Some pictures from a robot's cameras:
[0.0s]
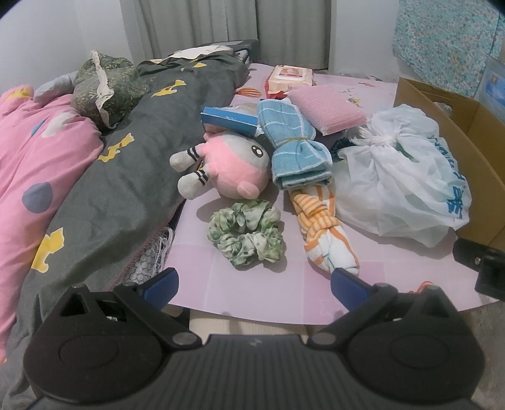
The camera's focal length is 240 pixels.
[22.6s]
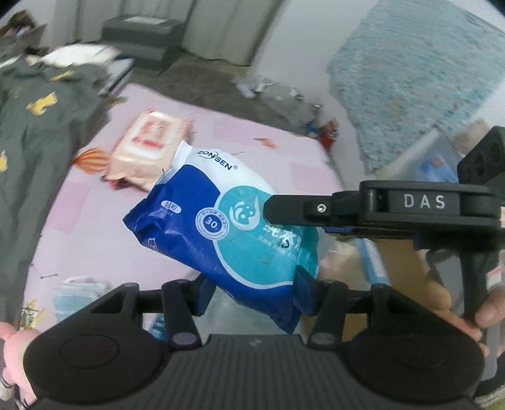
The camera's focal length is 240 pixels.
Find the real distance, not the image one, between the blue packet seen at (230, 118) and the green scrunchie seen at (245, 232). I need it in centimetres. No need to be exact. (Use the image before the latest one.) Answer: 14 centimetres
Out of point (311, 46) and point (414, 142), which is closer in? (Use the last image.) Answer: Point (414, 142)
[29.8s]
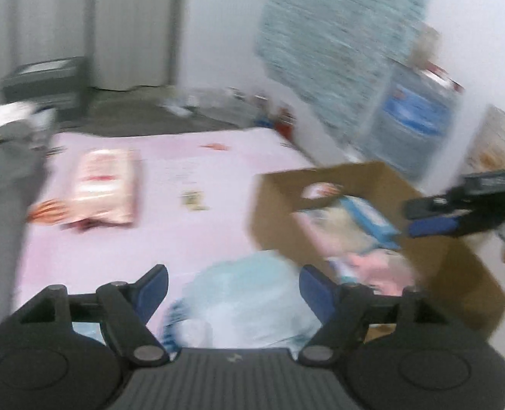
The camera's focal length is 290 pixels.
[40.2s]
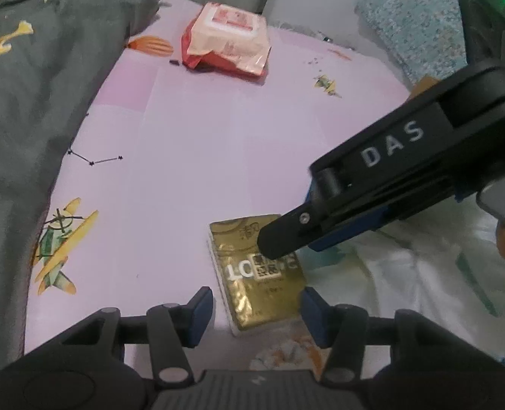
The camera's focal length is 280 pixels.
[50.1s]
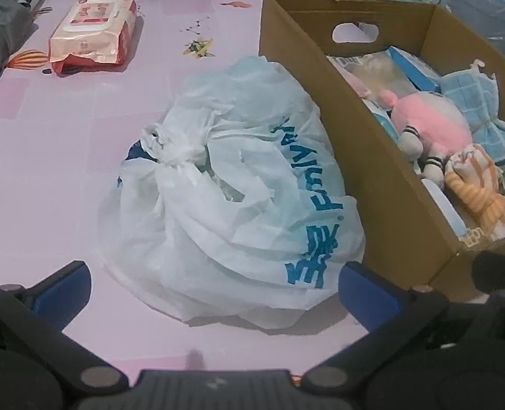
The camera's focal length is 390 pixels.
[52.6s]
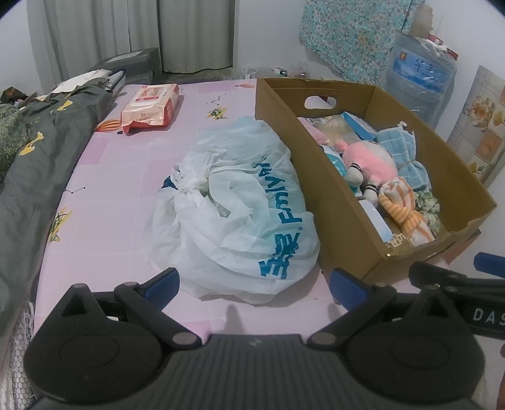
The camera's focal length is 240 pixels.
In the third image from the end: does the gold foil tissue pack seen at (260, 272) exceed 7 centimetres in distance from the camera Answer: Yes
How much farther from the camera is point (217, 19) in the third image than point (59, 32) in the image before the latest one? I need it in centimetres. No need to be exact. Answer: 122 centimetres
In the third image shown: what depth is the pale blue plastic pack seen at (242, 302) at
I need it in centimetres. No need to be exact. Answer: 26 centimetres
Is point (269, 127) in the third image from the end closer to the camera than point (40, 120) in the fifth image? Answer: Yes
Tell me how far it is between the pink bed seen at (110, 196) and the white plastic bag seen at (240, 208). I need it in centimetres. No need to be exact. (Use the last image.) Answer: 25 centimetres
